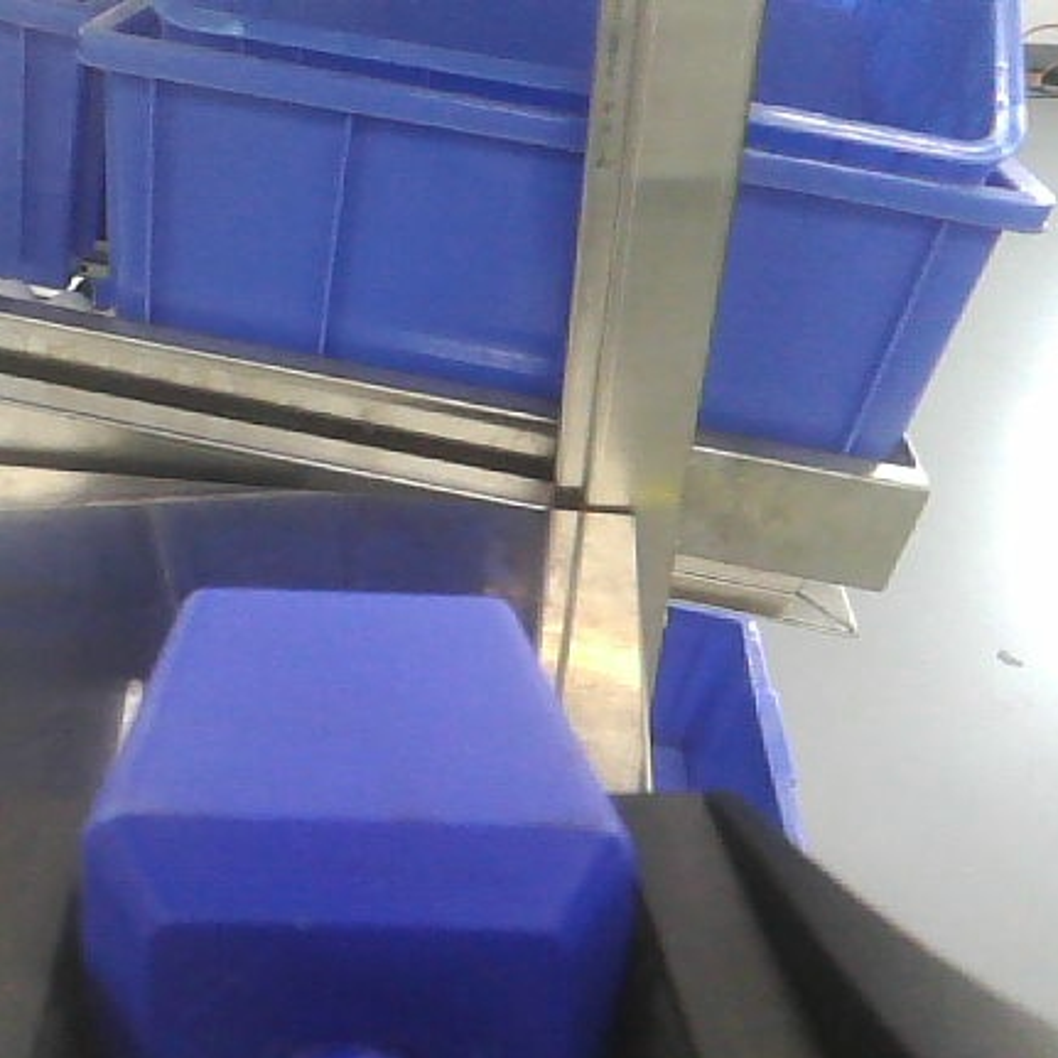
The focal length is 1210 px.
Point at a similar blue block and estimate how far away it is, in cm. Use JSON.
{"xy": [359, 860], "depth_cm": 8.9}
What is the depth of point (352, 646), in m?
0.13
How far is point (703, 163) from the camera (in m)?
0.54
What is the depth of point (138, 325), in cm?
67.7
